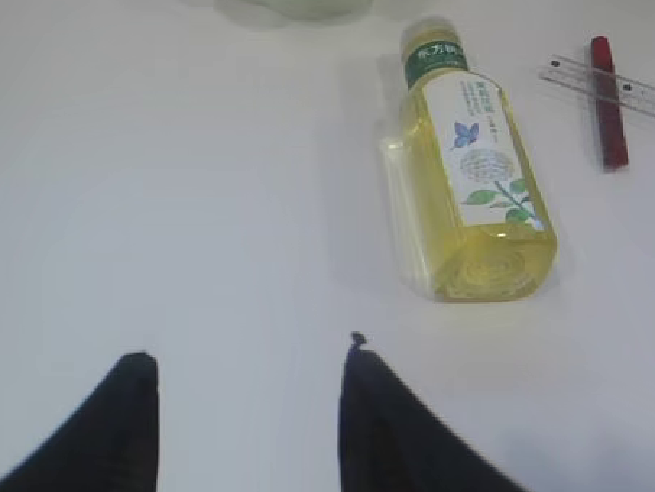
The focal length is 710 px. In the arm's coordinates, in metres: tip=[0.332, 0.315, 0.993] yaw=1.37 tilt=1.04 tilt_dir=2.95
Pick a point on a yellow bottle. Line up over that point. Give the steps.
Yellow bottle: at (470, 168)
Going straight down, the gripper lands: below the picture
Gap right in the picture ≈ 0.121 m
Gap up in the picture ≈ 0.213 m
Picture right, in the arm's axes = (cos(yaw), sin(yaw)) = (cos(1.37), sin(1.37)) = (0.199, 0.980)
Picture up, in the arm's axes = (-sin(yaw), cos(yaw)) = (-0.980, 0.199)
Move = gap right * picture right + gap up * picture up = 0.121 * (0.199, 0.980) + 0.213 * (-0.980, 0.199) = (-0.185, 0.161) m
Goal = tip + move = (0.332, 0.315) + (-0.185, 0.161) = (0.147, 0.476) m
Length of the move = sqrt((-0.185)^2 + 0.161^2) = 0.245 m
Lined up before the move (within 0.02 m)? 0.245 >= 0.02, so no
